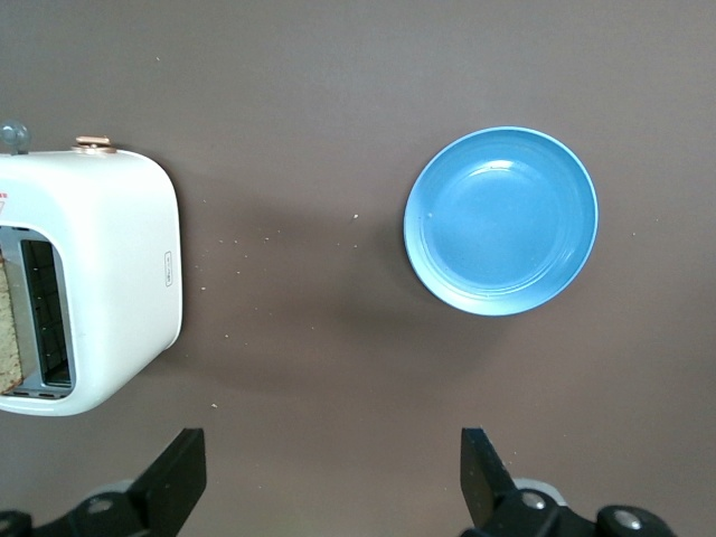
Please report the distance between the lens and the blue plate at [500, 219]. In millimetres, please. ~466 millimetres
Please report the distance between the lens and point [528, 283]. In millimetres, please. ~477 millimetres
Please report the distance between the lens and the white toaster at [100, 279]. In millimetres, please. ~349 millimetres
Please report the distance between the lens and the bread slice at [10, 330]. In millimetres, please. ~353 millimetres
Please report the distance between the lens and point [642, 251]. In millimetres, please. ~476 millimetres
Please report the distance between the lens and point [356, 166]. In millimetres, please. ~463 millimetres
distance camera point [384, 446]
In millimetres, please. ~560 millimetres
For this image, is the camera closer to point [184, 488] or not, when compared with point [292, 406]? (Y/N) Y
